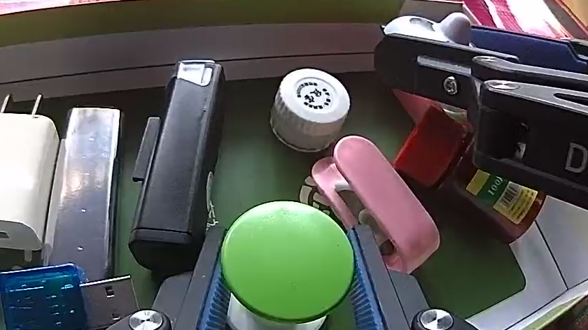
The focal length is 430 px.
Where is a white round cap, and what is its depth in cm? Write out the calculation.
Pixel: (310, 101)
Edges: (294, 148), (324, 72)
Apparent size = √((324 - 294)² + (148 - 72)²) = 82 px
Actual size ≈ 3.2 cm
Distance from the camera = focal length · actual size / apparent size = 430 · 3.2 / 82 = 16.8 cm
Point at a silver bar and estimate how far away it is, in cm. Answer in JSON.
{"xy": [88, 184], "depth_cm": 12.5}
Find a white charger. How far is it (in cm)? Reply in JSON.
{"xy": [1, 177], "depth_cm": 10.6}
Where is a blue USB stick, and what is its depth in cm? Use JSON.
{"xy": [50, 300], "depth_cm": 8.7}
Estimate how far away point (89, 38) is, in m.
0.148
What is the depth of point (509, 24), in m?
0.284
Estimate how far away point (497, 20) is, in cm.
28.2
